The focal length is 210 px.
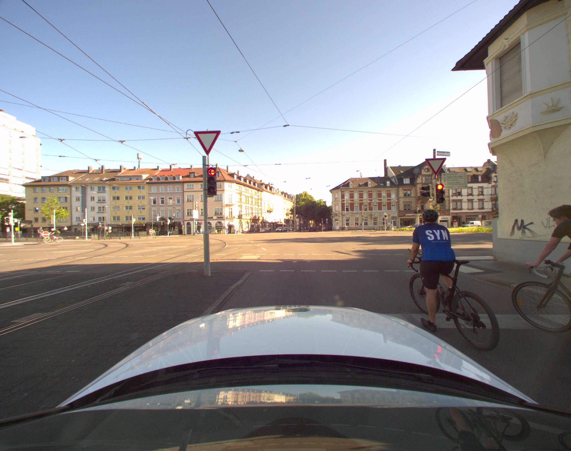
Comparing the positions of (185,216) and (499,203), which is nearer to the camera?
(499,203)

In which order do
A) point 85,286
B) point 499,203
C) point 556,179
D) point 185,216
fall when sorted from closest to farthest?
point 85,286 < point 556,179 < point 499,203 < point 185,216

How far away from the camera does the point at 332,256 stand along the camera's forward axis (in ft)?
33.0

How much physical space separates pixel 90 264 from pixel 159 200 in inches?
2258

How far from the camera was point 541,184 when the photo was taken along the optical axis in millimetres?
6238

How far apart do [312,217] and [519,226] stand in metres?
72.9

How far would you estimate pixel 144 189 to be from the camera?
192 ft

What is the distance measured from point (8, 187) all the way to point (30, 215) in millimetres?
31618

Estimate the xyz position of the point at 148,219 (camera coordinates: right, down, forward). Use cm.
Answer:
(-3847, -137, 5836)

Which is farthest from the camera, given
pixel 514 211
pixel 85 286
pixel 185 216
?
pixel 185 216

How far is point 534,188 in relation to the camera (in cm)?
640

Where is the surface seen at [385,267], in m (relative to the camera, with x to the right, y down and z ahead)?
(3.42, 1.50, 7.59)

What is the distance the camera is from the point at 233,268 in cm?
734

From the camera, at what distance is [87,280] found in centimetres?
596

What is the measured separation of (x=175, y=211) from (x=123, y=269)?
5697cm

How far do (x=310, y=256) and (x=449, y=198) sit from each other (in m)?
63.4

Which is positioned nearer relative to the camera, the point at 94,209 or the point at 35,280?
the point at 35,280

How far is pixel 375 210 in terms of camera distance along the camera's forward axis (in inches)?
2267

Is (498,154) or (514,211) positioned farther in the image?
(498,154)

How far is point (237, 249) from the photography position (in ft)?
43.8

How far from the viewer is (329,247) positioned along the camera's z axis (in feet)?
44.7

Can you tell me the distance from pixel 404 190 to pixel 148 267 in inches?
2441

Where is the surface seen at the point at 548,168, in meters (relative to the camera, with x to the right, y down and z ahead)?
(7.31, -1.54, 6.02)
